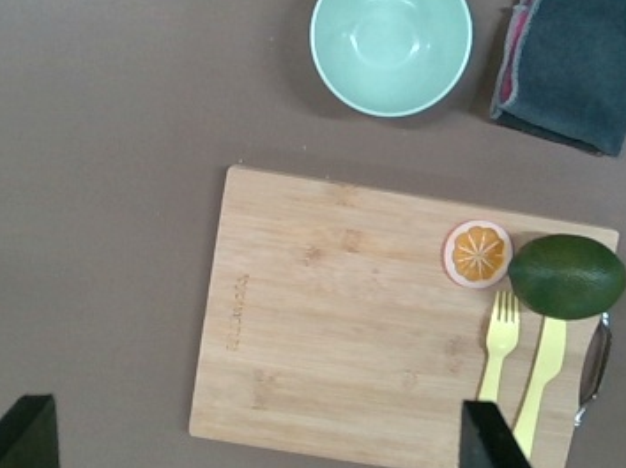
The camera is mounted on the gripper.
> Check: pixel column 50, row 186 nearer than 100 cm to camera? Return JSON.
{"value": true}
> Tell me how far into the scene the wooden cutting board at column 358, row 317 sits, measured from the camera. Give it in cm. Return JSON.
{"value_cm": 58.5}
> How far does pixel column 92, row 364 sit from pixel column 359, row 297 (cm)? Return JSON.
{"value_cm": 24.1}
